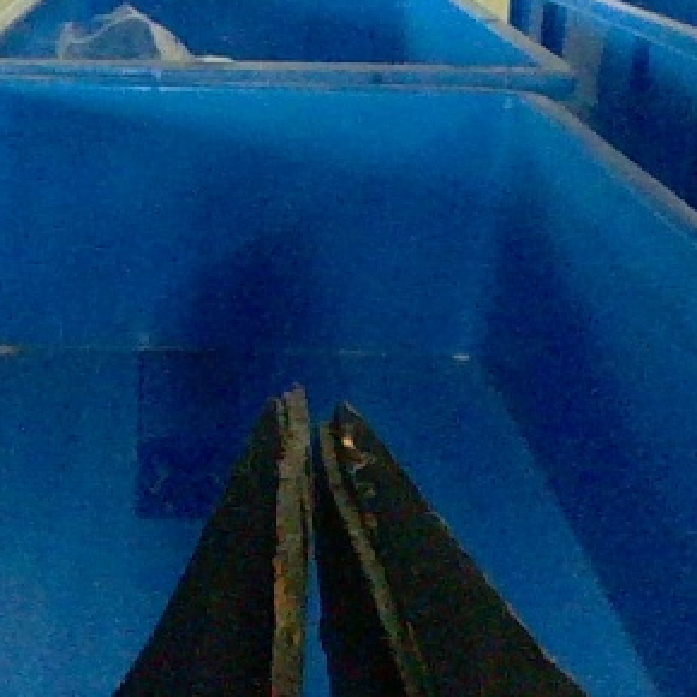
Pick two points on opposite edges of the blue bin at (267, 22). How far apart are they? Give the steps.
Physical size ≈ 34.1 cm
Opposite edges: (7, 13), (512, 31)
Apparent size = √((512 - 7)² + (31 - 13)²) = 505 px
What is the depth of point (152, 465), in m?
0.42
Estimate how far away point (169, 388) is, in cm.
44.7
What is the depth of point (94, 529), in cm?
42.3
